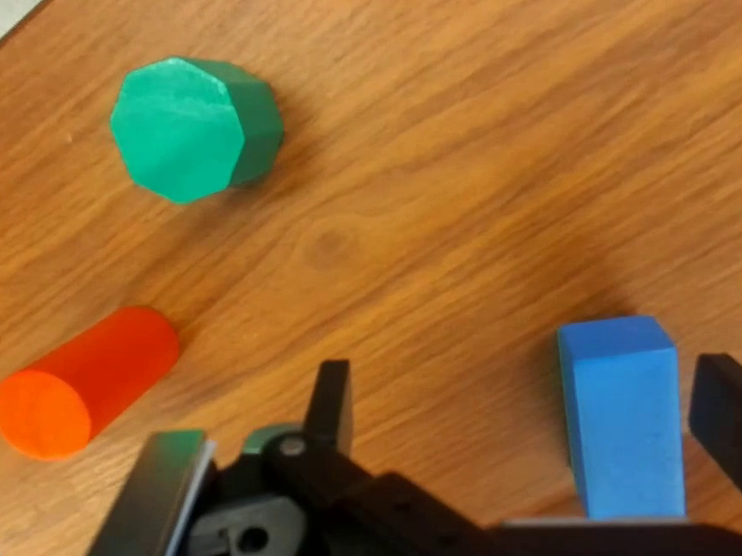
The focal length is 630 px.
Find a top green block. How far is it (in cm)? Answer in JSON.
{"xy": [198, 125], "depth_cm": 17.4}
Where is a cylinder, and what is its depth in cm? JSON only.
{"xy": [60, 400], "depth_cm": 18.5}
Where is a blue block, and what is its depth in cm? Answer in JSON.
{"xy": [618, 353], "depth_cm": 18.1}
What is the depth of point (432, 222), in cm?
21.8
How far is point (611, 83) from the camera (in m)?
0.20
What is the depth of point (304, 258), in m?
0.23
